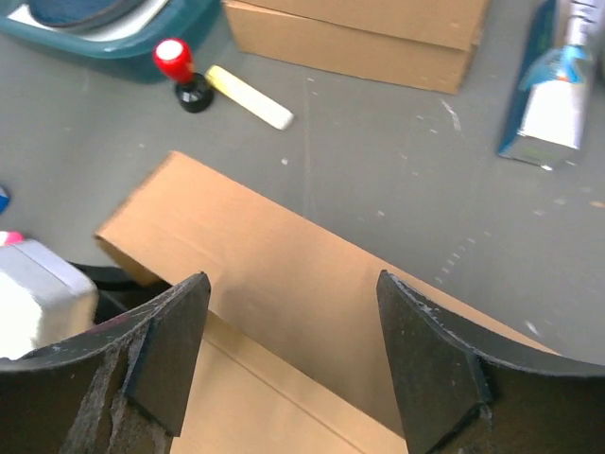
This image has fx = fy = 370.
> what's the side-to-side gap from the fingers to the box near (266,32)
3.5cm left to line up with the box near (266,32).
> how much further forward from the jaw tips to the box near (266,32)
34.3cm or so.
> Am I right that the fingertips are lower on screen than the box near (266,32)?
Yes.
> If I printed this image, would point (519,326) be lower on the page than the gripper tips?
Yes.
